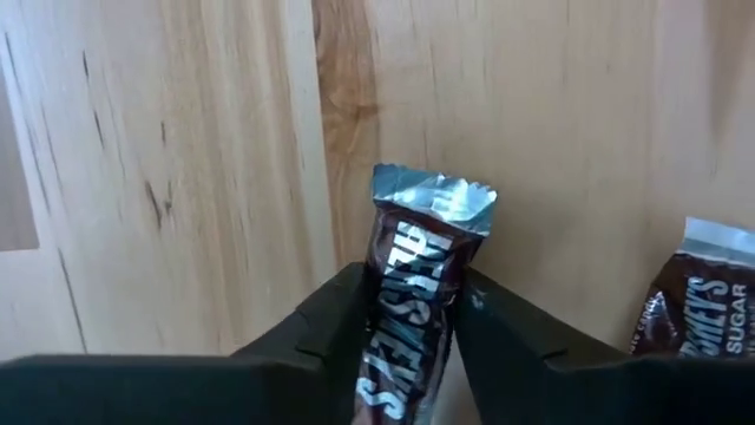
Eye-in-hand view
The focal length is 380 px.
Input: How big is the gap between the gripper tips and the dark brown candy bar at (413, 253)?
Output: 2.6 centimetres
